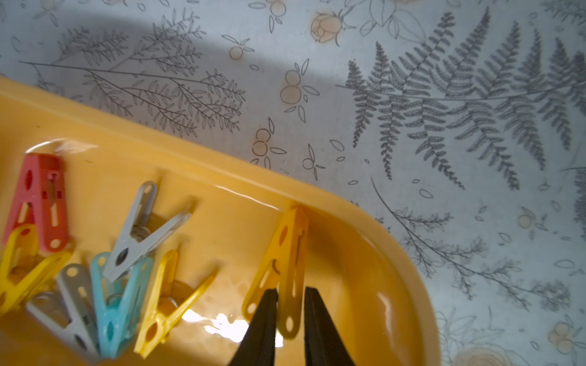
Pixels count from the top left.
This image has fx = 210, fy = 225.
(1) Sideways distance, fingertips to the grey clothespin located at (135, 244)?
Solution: 90 mm left
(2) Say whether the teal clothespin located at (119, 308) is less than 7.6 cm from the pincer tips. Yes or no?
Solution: no
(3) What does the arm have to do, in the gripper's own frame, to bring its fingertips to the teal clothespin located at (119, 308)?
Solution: 99 mm left, then 25 mm down, then 12 mm forward
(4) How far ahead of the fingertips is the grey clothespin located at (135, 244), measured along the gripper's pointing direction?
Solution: 27 mm
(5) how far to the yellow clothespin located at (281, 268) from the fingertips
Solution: 15 mm
